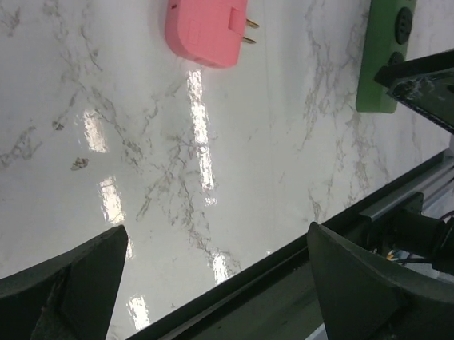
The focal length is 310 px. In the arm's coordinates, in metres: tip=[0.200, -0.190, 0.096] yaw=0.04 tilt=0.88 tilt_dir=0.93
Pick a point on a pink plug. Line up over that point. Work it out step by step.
Pink plug: at (205, 29)
Going straight down, the gripper lands at: (139, 196)
Error right in the image ~ 0.044 m
Error up in the image ~ 0.109 m
Image right, in the arm's axes = (cos(yaw), sin(yaw)) = (cos(0.04), sin(0.04)) = (0.999, 0.040)
Image up, in the arm's axes = (-sin(yaw), cos(yaw)) = (-0.040, 0.999)
Move = error right * image right + error up * image up = 0.044 * (0.999, 0.040) + 0.109 * (-0.040, 0.999) = (0.040, 0.111) m
Goal = tip + move = (0.200, -0.190) + (0.040, 0.111) = (0.240, -0.079) m
Distance to move = sqrt(0.040**2 + 0.111**2) = 0.118 m
Lined up already (within 0.02 m)? 0.118 >= 0.02, so no
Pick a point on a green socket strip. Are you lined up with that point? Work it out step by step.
Green socket strip: at (389, 23)
Going straight down, the gripper lands at: (139, 196)
Error right in the image ~ 0.282 m
Error up in the image ~ 0.150 m
Image right, in the arm's axes = (cos(yaw), sin(yaw)) = (cos(0.04), sin(0.04)) = (0.999, 0.040)
Image up, in the arm's axes = (-sin(yaw), cos(yaw)) = (-0.040, 0.999)
Move = error right * image right + error up * image up = 0.282 * (0.999, 0.040) + 0.150 * (-0.040, 0.999) = (0.276, 0.161) m
Goal = tip + move = (0.200, -0.190) + (0.276, 0.161) = (0.476, -0.029) m
Distance to move = sqrt(0.276**2 + 0.161**2) = 0.320 m
Lined up (within 0.02 m)? 0.320 >= 0.02, so no
